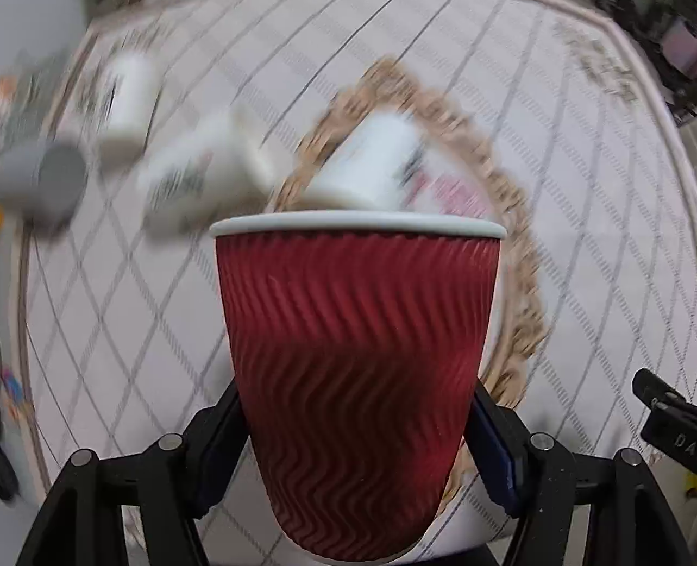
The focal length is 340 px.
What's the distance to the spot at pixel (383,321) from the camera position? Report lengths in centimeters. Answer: ~6.6 cm
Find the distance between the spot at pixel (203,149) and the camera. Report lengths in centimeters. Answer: ~19.5 cm
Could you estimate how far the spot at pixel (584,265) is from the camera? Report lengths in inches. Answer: ~10.0 in
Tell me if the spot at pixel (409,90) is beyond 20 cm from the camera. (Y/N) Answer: Y
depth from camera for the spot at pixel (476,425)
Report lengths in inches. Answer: ~3.5 in
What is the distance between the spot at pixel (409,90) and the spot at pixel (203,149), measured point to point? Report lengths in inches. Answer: ~7.7 in
